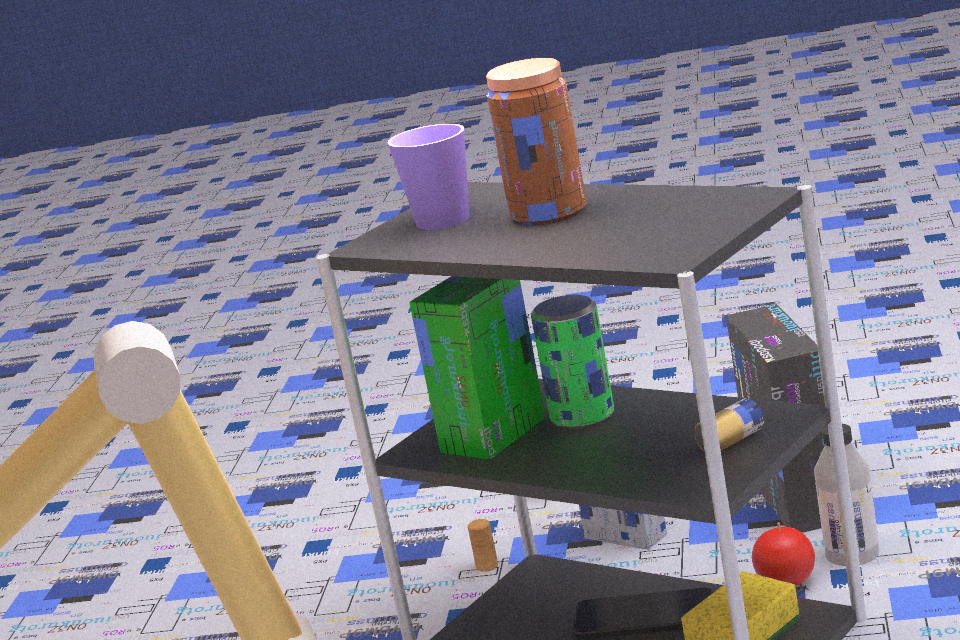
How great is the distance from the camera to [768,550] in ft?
6.233

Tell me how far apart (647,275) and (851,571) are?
0.456 metres

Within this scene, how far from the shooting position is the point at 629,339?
2685mm

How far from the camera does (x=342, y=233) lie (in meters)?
3.487

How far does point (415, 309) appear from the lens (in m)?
1.771

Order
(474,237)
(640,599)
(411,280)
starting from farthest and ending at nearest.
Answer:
1. (411,280)
2. (640,599)
3. (474,237)

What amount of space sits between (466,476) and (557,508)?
1.500ft

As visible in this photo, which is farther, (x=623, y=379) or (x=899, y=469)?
(x=623, y=379)

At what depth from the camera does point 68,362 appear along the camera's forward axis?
3064mm

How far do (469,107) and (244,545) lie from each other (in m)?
2.689

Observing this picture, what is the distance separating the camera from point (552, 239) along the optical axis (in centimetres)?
167.9

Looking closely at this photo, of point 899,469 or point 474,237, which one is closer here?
point 474,237

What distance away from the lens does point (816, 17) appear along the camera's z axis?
4.359 m

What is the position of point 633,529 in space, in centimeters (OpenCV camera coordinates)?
(17.4, 23.7, 206.1)

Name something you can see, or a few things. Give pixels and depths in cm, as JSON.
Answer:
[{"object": "battery", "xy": [734, 423], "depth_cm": 170.4}, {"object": "box", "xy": [477, 364], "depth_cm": 176.3}]

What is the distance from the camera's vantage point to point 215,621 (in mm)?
2091

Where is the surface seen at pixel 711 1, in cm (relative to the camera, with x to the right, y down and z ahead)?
(55.6, -76.5, 437.5)

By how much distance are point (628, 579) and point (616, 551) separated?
3.80 inches
